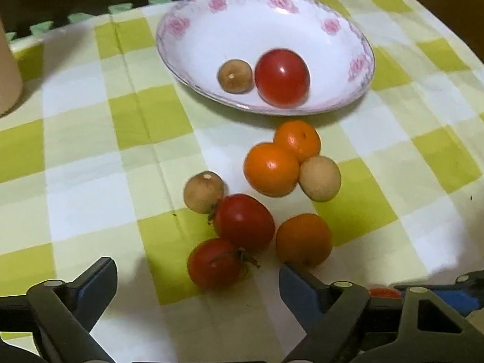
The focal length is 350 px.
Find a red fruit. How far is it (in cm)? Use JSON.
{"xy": [215, 261], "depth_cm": 17.4}
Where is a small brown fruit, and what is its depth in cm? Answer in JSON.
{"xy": [205, 188], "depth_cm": 19.8}
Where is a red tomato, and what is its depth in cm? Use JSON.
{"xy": [282, 74], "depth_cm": 22.4}
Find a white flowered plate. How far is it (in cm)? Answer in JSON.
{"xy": [212, 26], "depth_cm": 29.9}
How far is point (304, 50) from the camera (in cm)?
28.9
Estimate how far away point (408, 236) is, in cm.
20.2
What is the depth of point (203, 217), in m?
0.21
